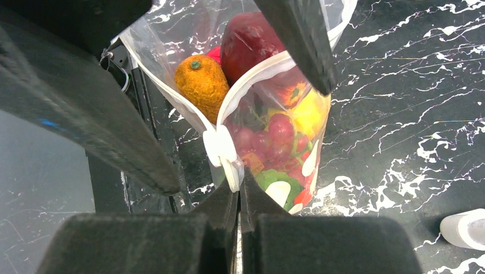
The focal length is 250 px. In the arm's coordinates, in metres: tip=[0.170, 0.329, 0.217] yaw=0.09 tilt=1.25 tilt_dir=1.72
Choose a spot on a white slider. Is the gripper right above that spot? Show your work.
White slider: pixel (219, 147)
Where the gripper would land: (239, 171)
Error right in the image ≈ 0.000 m
Error up in the image ≈ -0.001 m
Image right, in the arm's axes = (cos(yaw), sin(yaw)) = (cos(0.09), sin(0.09)) = (0.996, 0.090)
Image up, in the arm's axes = (-sin(yaw), cos(yaw)) = (-0.090, 0.996)
Move = error right * image right + error up * image up = 0.000 * (0.996, 0.090) + (-0.001) * (-0.090, 0.996) = (0.000, -0.001) m
New position = tip + move = (0.170, 0.329) + (0.000, -0.001) = (0.170, 0.328) m
Distance to move = sqrt(0.000^2 + (-0.001)^2) = 0.001 m
Lined up (within 0.02 m)? 0.001 < 0.02, so yes
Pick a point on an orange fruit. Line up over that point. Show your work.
Orange fruit: pixel (200, 83)
Where the gripper would land: (239, 171)
Error right in the image ≈ -0.031 m
Error up in the image ≈ 0.072 m
Image right, in the arm's axes = (cos(yaw), sin(yaw)) = (cos(0.09), sin(0.09)) = (0.996, 0.090)
Image up, in the arm's axes = (-sin(yaw), cos(yaw)) = (-0.090, 0.996)
Move = error right * image right + error up * image up = -0.031 * (0.996, 0.090) + 0.072 * (-0.090, 0.996) = (-0.037, 0.069) m
New position = tip + move = (0.170, 0.329) + (-0.037, 0.069) = (0.133, 0.398) m
Distance to move = sqrt((-0.037)^2 + 0.069^2) = 0.078 m
Lined up before the move (within 0.02 m)? 0.078 >= 0.02, so no
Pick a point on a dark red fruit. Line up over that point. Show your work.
Dark red fruit: pixel (249, 40)
Where the gripper would land: (239, 171)
Error right in the image ≈ 0.008 m
Error up in the image ≈ 0.100 m
Image right, in the arm's axes = (cos(yaw), sin(yaw)) = (cos(0.09), sin(0.09)) = (0.996, 0.090)
Image up, in the arm's axes = (-sin(yaw), cos(yaw)) = (-0.090, 0.996)
Move = error right * image right + error up * image up = 0.008 * (0.996, 0.090) + 0.100 * (-0.090, 0.996) = (-0.001, 0.100) m
New position = tip + move = (0.170, 0.329) + (-0.001, 0.100) = (0.169, 0.429) m
Distance to move = sqrt((-0.001)^2 + 0.100^2) = 0.100 m
Lined up before the move (within 0.02 m)? 0.100 >= 0.02, so no
